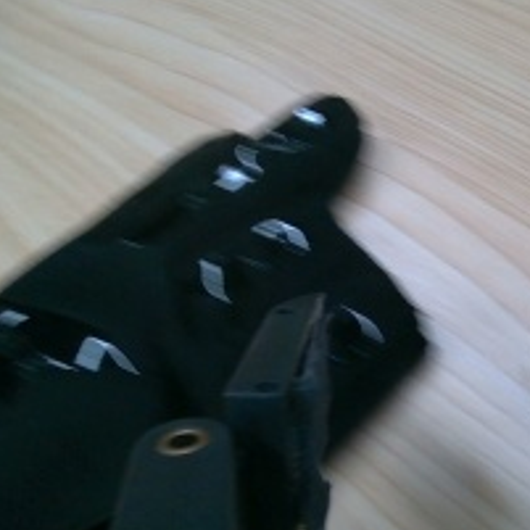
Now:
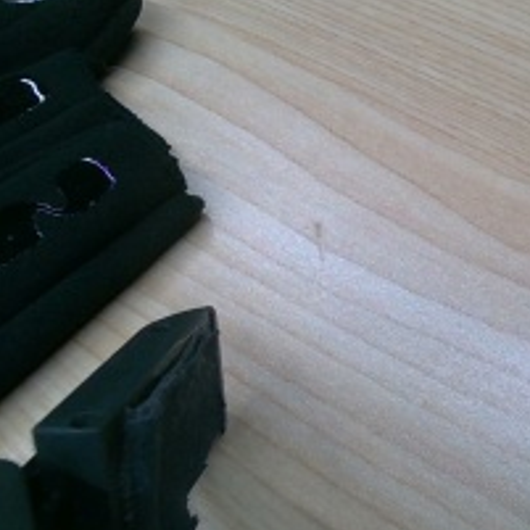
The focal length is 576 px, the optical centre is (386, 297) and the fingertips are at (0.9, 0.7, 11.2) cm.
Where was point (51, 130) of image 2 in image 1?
[313, 276]
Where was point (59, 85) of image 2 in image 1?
[317, 233]
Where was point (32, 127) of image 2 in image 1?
[299, 273]
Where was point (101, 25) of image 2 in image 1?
[342, 170]
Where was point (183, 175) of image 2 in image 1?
[416, 320]
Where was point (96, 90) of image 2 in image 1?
[347, 240]
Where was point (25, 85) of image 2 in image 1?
[292, 233]
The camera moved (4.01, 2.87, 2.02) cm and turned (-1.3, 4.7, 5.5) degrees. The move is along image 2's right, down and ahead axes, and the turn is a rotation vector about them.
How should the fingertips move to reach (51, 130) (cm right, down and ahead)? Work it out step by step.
In image 1: (313, 276)
Lens distortion: small
Corrected for the turn = (313, 276) rotated by (1.3, -4.7, -5.5) degrees = (262, 272)
Disparity in x = 262 - 51 = 211 px
Pixels from centre = 262 - 386 = -124 px
Depth = (focal length * move right - pixels from centre * move ahead) / disparity = (576 * 4.01 - (-124) * 2.02) / 211 = (2309.76 - (-250.48)) / 211 = 2560.24 / 211 = 12.1 cm
Right of the camera = (x - centre x) * depth / focal length = (51 - 386) * 12.1 / 576 = -7.0 cm
Down from the camera = (y - centre y) * depth / focal length = (130 - 297) * 12.1 / 576 = -3.5 cm
Offset = (right, down, depth) - fingertips = (-7.0, -3.5, 12.1) - (0.9, 0.7, 11.2) = (-7.9, -4.2, 0.9) cm
Would the fingertips close on that exact spot? no
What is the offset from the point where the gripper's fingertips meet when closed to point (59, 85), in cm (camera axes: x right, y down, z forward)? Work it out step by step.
In image 1: (317, 233)
Lens distortion: small
Corrected for the turn = (317, 233) rotated by (1.3, -4.7, -5.5) degrees = (262, 228)
Disparity in x = 262 - 59 = 203 px
Pixels from centre = 262 - 386 = -124 px
Depth = (focal length * move right - pixels from centre * move ahead) / disparity = (576 * 4.01 - (-124) * 2.02) / 203 = (2309.76 - (-250.48)) / 203 = 2560.24 / 203 = 12.6 cm
Right of the camera = (x - centre x) * depth / focal length = (59 - 386) * 12.6 / 576 = -7.2 cm
Down from the camera = (y - centre y) * depth / focal length = (85 - 297) * 12.6 / 576 = -4.6 cm
Offset = (right, down, depth) - fingertips = (-7.2, -4.6, 12.6) - (0.9, 0.7, 11.2) = (-8.1, -5.3, 1.4) cm
Would the fingertips close on that exact spot? no
